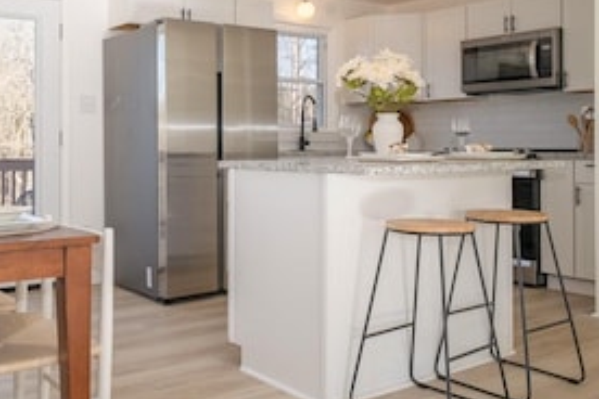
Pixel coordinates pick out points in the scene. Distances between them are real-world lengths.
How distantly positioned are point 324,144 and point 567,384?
121 inches

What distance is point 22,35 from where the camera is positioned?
4.14 m

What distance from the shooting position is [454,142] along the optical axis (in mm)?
6154

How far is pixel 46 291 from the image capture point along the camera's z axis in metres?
2.03

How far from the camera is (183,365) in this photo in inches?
121

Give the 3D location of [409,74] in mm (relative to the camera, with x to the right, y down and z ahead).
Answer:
(484, -585, 3105)

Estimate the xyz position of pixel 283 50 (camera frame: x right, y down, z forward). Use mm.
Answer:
(-165, -1315, 5710)

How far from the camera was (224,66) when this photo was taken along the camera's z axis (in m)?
4.42

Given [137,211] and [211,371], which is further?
[137,211]

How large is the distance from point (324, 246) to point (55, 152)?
8.37 ft

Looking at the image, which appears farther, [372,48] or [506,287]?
[372,48]

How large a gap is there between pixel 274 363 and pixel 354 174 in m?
0.92

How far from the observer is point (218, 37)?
172 inches

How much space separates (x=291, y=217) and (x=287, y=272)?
0.23m

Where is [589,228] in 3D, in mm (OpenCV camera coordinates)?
(1857, 166, 4746)

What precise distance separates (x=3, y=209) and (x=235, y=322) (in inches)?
64.5

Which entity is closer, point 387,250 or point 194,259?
point 387,250

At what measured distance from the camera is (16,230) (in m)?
1.59

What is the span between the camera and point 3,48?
4050 mm

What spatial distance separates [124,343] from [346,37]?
382 centimetres

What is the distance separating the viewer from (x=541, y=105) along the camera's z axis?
564 cm

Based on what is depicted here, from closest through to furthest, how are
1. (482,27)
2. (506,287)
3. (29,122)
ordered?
(506,287), (29,122), (482,27)

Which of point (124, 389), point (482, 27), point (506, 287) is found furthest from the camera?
point (482, 27)
